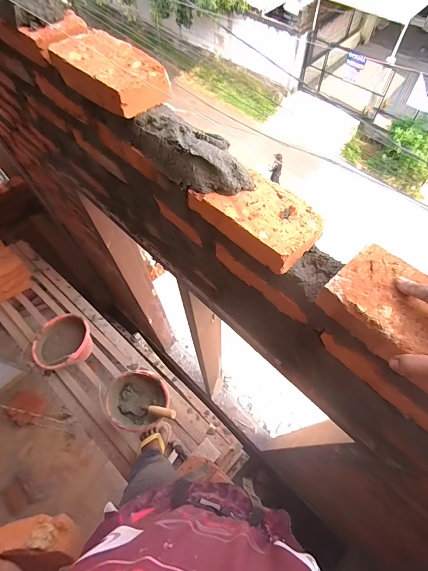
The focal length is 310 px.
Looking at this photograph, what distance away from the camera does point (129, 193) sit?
698 millimetres

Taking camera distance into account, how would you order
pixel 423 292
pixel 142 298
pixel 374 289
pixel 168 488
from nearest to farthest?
pixel 423 292 < pixel 374 289 < pixel 168 488 < pixel 142 298

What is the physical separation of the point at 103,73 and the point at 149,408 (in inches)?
47.42

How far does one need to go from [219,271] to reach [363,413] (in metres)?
0.376

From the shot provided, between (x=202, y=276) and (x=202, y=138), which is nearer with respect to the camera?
(x=202, y=138)

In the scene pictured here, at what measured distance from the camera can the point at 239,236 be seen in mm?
458

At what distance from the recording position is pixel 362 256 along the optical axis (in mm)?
399

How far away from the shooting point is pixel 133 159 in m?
0.556

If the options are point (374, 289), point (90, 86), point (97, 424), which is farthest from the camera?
point (97, 424)

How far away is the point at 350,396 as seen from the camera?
57.8 cm

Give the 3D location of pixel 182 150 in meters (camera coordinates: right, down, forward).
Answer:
(-0.046, -0.198, 0.457)

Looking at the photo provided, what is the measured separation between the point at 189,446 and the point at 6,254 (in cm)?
140.2

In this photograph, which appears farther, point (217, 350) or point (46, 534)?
point (217, 350)

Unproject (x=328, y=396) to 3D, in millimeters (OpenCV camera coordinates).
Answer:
(228, 222, 621)

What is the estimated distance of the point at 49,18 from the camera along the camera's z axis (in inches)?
21.54

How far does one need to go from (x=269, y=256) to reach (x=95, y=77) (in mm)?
369

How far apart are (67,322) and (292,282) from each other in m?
1.399

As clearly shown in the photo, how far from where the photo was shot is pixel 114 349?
1651mm

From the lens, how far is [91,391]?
1499 millimetres

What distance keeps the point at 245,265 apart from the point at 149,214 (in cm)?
30.8

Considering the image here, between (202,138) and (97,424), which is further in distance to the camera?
(97,424)

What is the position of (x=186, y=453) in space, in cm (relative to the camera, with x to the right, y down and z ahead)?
(-12.2, 73.8, 136.6)

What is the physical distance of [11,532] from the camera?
588 millimetres
